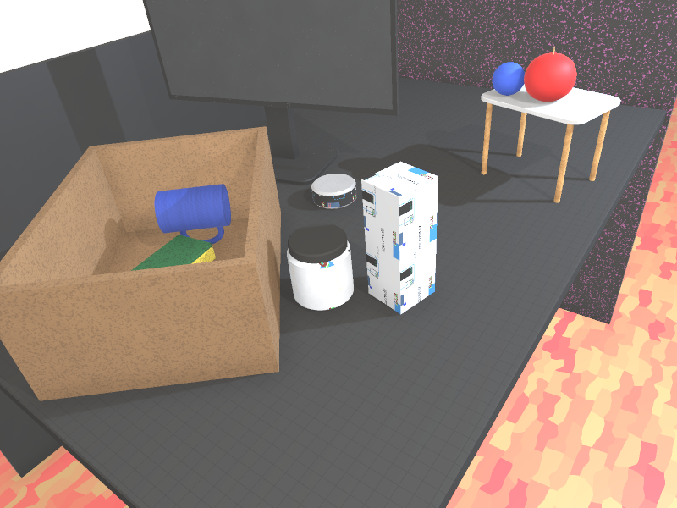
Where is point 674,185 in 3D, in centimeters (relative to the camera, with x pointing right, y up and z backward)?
(145.2, 29.5, -224.4)

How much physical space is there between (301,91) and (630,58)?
0.787 meters

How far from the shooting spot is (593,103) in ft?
2.881

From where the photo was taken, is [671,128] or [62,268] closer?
[62,268]

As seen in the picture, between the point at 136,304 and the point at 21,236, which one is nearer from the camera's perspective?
the point at 136,304

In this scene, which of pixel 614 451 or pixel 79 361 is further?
pixel 614 451

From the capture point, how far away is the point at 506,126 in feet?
4.010

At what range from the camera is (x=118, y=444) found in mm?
585

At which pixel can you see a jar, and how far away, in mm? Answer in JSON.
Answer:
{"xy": [320, 266], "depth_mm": 692}

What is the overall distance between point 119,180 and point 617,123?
107.0cm

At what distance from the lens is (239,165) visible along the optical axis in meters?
0.906

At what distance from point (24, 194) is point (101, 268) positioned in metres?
0.461

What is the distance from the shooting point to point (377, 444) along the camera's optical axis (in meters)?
0.556

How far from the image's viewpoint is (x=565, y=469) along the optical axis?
1231 millimetres

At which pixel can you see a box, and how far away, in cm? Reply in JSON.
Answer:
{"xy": [400, 234], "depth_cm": 64.6}

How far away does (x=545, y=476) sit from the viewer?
122.2cm

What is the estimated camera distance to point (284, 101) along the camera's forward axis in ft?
3.481

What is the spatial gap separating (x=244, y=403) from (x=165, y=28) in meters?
0.833

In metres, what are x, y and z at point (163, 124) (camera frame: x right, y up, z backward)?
(-0.464, 0.345, -1.375)
